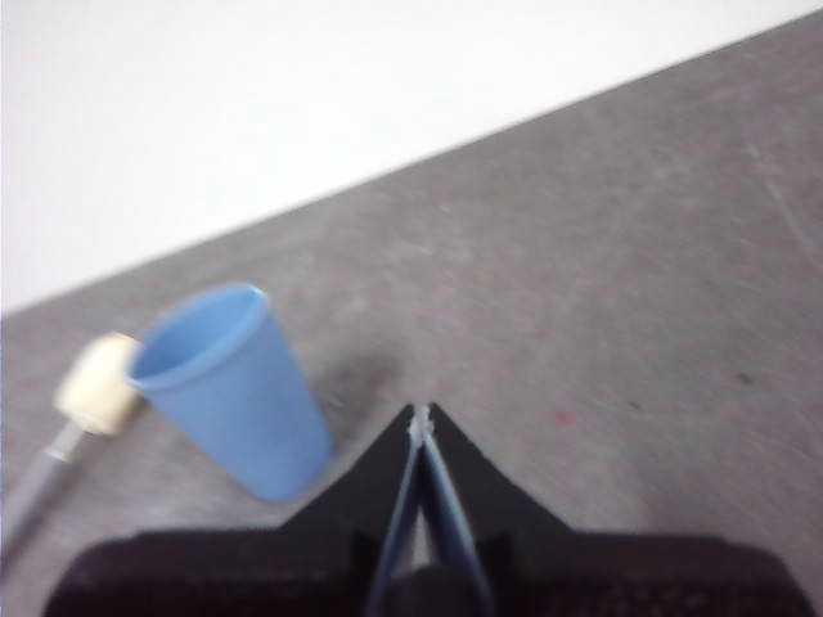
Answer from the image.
**Question:** What's the cup's width? Use mm. Answer in JSON.
**Answer:** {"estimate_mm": 69}

**Question:** How long would the cup be if I held it up to a ruler? Use mm. Answer in JSON.
**Answer:** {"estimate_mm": 127}

**Question:** Depth of the cup from the viewer? Use mm. Answer in JSON.
**Answer:** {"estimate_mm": 292}

